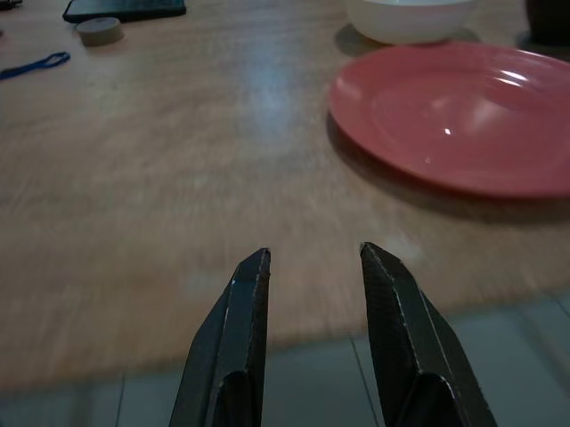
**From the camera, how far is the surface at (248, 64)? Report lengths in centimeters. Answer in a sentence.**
The surface at (248, 64) has a depth from the camera of 35.6 cm.

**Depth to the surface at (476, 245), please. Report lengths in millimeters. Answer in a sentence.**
The depth of the surface at (476, 245) is 187 mm.

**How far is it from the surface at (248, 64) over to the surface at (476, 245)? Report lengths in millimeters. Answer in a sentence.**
The distance separating the surface at (248, 64) and the surface at (476, 245) is roughly 271 mm.

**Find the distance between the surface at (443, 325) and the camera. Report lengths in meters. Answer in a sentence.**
The surface at (443, 325) is at a depth of 0.073 m.

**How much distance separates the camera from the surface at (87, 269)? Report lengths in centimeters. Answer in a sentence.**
Along the camera's viewing axis, the surface at (87, 269) is 18.8 cm out.

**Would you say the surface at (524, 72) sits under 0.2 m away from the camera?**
no

